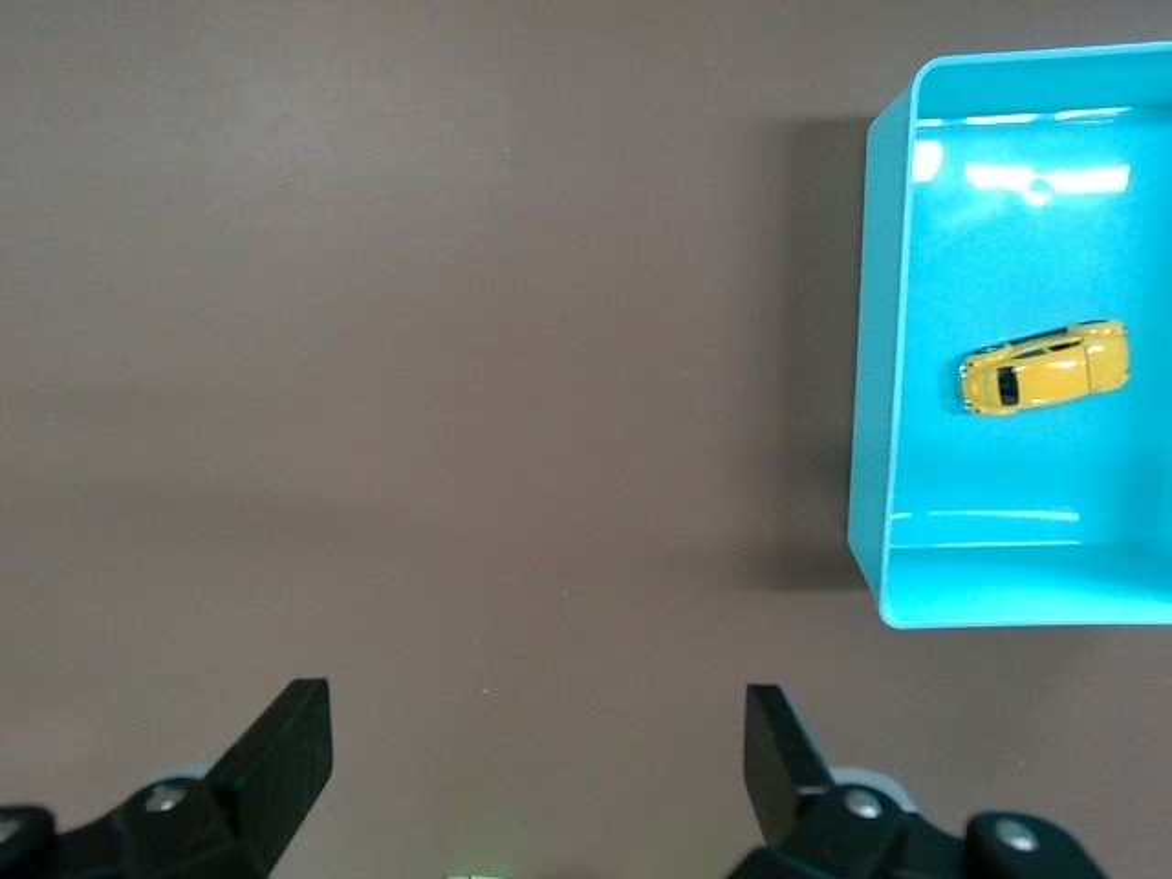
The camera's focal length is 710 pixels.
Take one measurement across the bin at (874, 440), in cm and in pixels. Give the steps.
Physical size ~ 31.7 cm
Edge pixels: (1009, 54), (1009, 625)
Size in pixels = 625 - 54 = 571 px
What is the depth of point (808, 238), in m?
0.476
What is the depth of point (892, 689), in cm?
55.1
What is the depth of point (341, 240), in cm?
49.1
